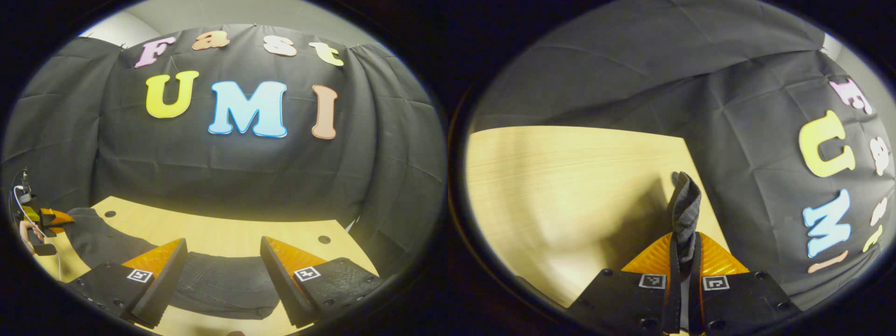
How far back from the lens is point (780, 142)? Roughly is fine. Somewhere near 48 centimeters.
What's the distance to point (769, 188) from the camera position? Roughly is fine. It's 50 centimeters away.
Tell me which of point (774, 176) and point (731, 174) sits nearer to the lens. Point (774, 176) is in front.
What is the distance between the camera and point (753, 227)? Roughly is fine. About 53 centimeters.
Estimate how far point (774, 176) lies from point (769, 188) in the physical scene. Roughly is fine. 6 centimeters or so.
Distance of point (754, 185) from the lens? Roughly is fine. Close to 54 centimeters.
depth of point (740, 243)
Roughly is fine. 56 centimeters, roughly.
